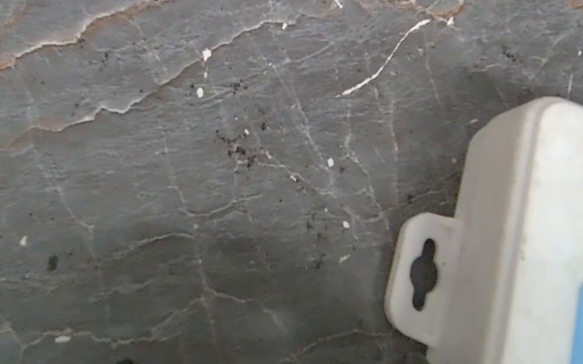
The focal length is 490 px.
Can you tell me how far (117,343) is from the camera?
0.371 ft

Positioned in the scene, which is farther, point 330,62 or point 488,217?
point 330,62

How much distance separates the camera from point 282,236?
0.397ft

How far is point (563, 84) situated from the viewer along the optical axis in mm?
137

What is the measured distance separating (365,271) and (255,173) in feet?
0.113

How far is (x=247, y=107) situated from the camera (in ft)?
0.407

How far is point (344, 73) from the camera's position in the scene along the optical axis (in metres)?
0.129

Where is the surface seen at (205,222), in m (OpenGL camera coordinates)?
(-0.021, -0.008, -0.119)

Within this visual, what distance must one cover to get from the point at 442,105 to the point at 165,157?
0.073 metres

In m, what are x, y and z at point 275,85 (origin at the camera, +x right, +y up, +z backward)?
(-0.004, 0.024, -0.126)

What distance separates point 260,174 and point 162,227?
26 mm

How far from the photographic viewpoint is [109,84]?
12.0 centimetres

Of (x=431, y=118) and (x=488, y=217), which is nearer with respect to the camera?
(x=488, y=217)

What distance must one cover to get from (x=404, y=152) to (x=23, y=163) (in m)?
0.094

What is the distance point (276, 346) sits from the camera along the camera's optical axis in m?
0.117

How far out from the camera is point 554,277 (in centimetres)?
9.7

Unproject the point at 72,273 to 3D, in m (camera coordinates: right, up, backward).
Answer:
(-0.050, -0.019, -0.114)

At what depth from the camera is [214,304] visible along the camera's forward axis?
0.117m

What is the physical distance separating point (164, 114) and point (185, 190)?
1.9cm

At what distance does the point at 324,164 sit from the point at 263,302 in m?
0.034
